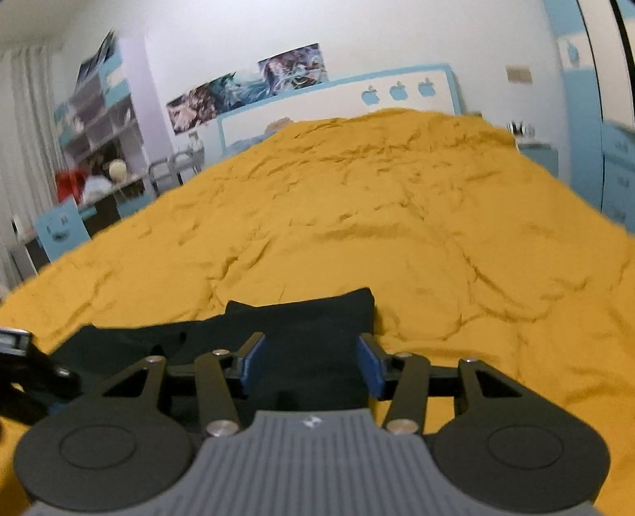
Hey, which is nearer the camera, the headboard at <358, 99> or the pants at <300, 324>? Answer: the pants
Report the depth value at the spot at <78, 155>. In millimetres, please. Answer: 2195 mm
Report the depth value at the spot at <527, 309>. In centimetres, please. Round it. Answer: 21 cm
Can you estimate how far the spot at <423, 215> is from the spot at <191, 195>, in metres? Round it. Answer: 0.95 m
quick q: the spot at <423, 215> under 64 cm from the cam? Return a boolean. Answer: true
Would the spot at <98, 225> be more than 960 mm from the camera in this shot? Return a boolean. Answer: true
